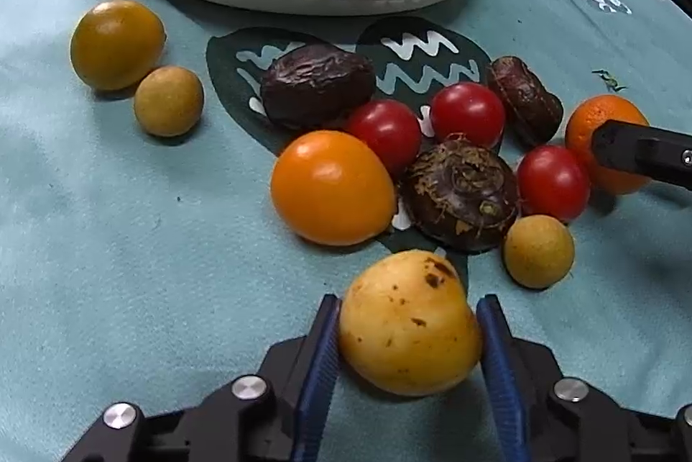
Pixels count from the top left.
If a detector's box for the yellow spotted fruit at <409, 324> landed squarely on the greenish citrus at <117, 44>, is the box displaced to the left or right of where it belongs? left
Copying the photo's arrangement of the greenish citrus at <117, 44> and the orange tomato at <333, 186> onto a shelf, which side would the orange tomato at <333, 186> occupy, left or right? right
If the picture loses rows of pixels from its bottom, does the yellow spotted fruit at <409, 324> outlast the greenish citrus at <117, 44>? no
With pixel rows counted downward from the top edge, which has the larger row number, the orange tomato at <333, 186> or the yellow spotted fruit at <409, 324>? the yellow spotted fruit
